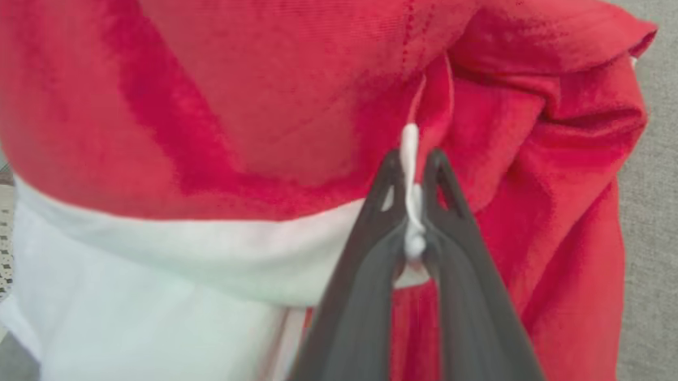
In this image, the depth of the spot at pixel (642, 263) is roughly 12.2 centimetres.
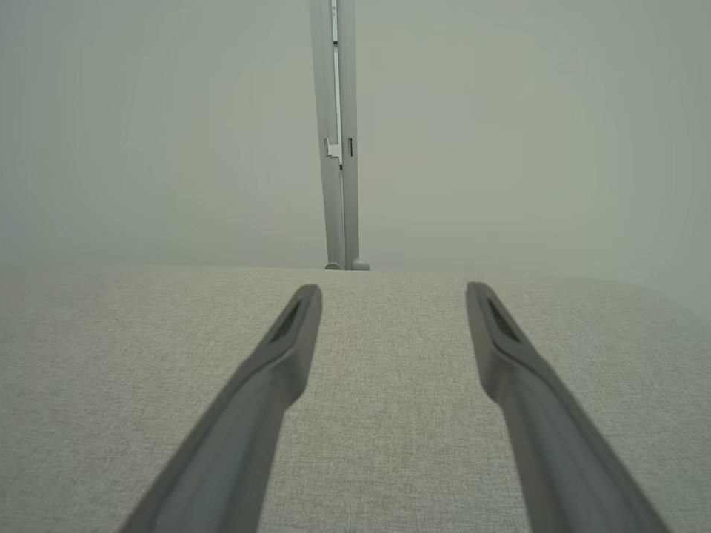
In this image, the depth of the spot at pixel (277, 509) is roughly 21.2 centimetres.
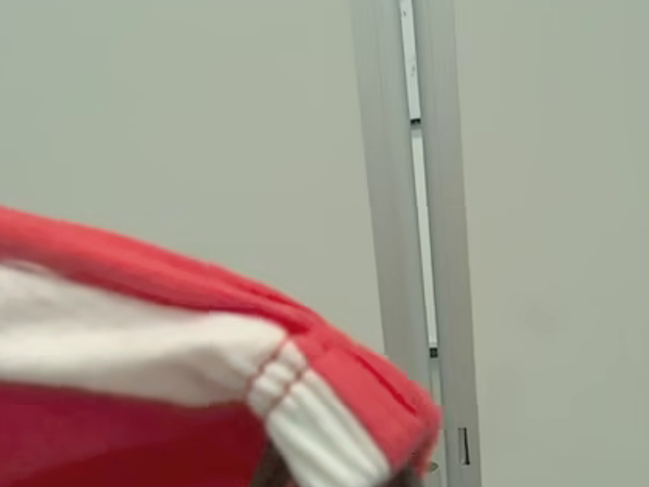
In this image, the depth of the spot at pixel (352, 143) is roughly 64.7 centimetres.
